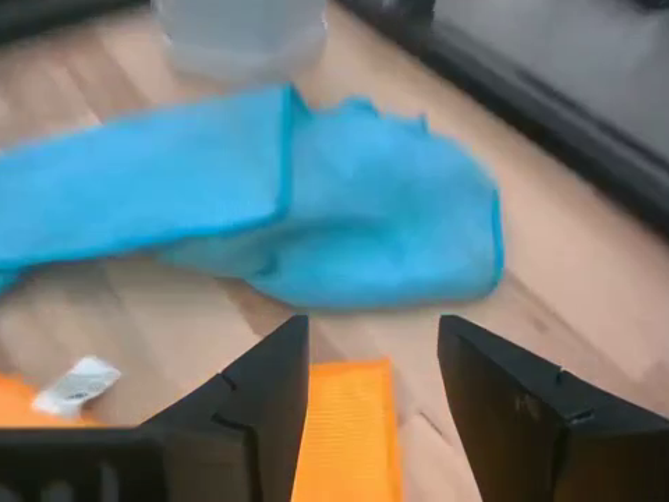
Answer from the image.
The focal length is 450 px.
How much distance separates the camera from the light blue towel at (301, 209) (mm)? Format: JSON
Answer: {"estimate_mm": 217}
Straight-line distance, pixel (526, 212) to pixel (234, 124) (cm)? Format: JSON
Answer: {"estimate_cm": 17.9}
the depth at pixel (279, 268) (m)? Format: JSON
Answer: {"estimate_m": 0.220}
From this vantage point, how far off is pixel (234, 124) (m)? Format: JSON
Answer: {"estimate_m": 0.254}
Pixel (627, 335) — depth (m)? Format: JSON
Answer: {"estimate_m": 0.232}
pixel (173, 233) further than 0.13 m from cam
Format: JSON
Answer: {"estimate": true}
